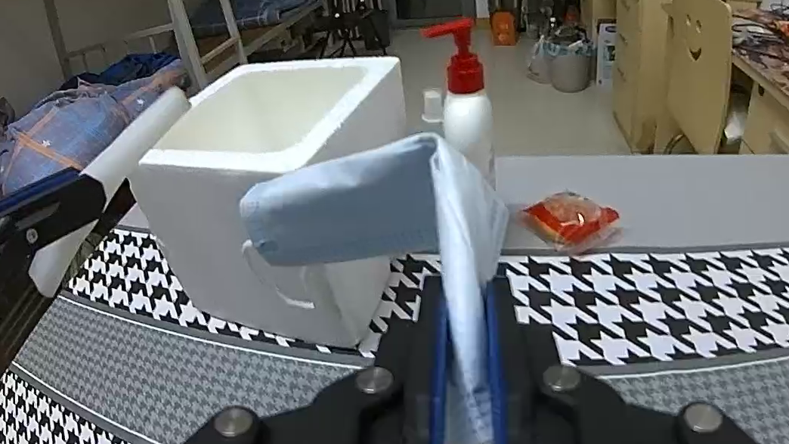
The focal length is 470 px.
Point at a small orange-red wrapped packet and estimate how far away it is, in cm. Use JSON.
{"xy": [570, 220], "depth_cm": 40.0}
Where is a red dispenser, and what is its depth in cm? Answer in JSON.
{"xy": [466, 101], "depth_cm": 33.6}
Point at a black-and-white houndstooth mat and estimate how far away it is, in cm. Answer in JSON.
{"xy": [691, 305], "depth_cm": 33.0}
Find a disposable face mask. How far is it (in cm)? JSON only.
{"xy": [382, 200], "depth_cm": 15.2}
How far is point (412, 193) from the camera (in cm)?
14.9
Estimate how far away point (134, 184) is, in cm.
27.4
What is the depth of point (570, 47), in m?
2.417
